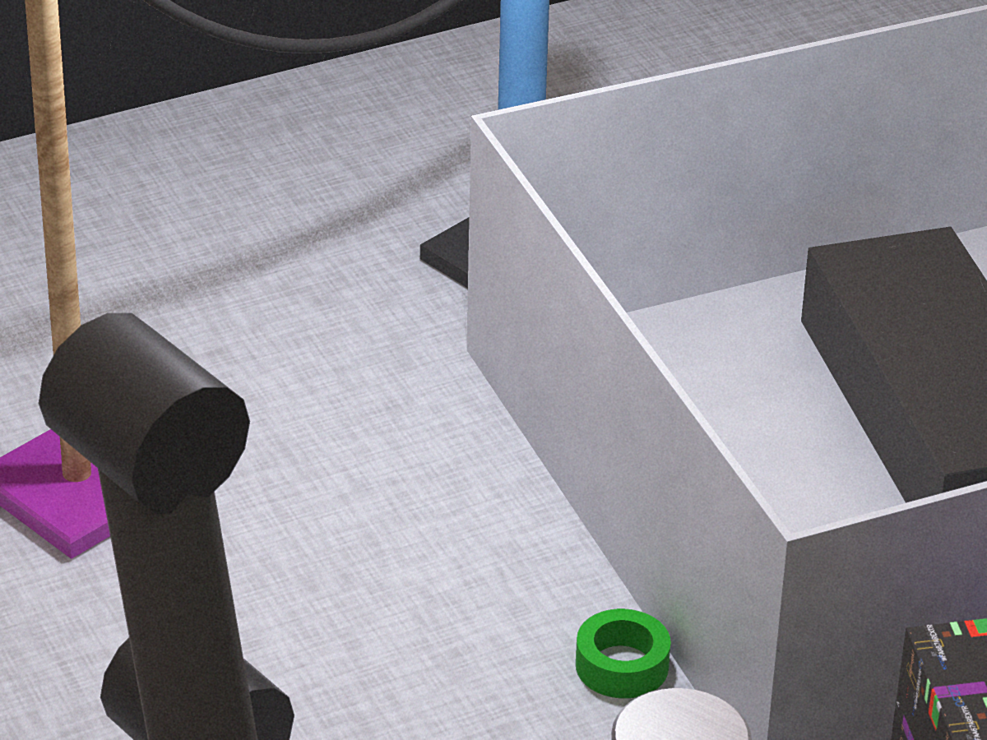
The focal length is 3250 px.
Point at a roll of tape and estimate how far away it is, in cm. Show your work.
Pixel: (623, 672)
Edge pixels: (575, 651), (668, 655)
Apparent size = sqrt((668 - 575)^2 + (655 - 651)^2) = 93 px
Real size ≈ 5.0 cm
Depth = focal length * real size / apparent size = 3250 * 5.0 / 93 = 174.7 cm
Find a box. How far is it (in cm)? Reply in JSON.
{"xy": [907, 351], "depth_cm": 187.9}
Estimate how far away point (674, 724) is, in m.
1.529
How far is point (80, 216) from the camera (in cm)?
207.2
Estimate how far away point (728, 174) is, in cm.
196.5
